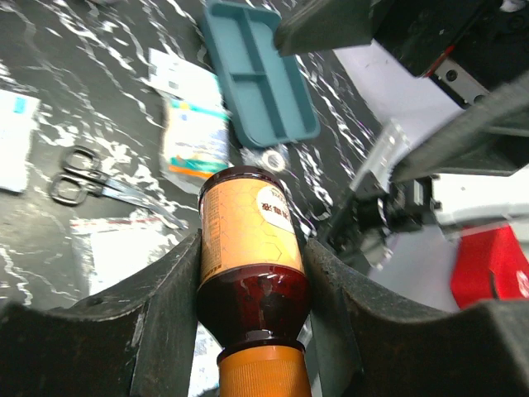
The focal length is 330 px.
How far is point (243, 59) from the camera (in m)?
0.495
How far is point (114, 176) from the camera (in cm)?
34.7
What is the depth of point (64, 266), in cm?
30.2
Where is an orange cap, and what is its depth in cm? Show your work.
Location: (263, 371)
Edge pixels: (220, 371), (306, 371)
Apparent span = 306 − 220 = 86 px
Physical span ≈ 2.6 cm
Distance = focal length × physical span / apparent span = 330 × 2.6 / 86 = 10.0 cm
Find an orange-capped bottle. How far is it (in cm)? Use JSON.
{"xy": [254, 294], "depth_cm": 10.5}
